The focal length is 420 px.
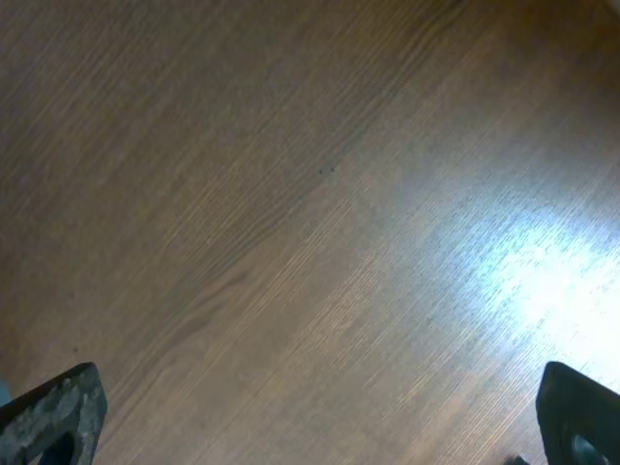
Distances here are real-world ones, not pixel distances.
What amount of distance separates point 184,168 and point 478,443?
1.206 ft

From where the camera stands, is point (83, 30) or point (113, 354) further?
point (113, 354)

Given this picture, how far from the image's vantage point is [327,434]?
0.379 m

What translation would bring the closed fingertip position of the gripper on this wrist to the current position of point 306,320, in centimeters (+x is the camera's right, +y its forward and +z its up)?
(-0.6, 26.9, -4.2)

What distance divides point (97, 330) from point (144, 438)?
10.4 cm

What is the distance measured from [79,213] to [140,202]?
0.048 meters

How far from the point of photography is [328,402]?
1.230 feet

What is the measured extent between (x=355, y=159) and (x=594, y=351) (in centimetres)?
29.6

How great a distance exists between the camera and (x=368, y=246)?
0.359 metres

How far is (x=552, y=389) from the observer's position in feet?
0.285

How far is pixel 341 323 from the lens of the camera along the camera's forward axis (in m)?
0.366

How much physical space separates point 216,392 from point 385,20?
344 mm

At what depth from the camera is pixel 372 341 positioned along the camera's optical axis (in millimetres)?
371

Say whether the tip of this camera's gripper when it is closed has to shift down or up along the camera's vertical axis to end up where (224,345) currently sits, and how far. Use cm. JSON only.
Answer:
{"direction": "down", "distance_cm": 6.2}

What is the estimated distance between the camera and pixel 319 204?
352mm

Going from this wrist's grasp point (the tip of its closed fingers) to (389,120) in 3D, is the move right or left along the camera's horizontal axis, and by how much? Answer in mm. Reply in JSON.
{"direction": "right", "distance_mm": 63}

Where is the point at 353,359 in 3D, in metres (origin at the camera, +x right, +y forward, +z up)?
(0.039, 0.371, -0.113)

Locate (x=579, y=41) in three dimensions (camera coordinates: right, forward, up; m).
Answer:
(0.233, 0.351, 0.165)

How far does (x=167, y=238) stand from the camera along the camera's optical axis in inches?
13.62

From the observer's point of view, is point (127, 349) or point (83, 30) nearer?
point (83, 30)

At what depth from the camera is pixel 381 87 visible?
1.127ft

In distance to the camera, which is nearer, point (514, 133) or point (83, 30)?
point (83, 30)

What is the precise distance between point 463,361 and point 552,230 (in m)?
0.144

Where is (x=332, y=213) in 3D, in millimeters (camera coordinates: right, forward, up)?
(19, 353, 16)

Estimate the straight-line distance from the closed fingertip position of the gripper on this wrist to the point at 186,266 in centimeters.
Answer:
27.6
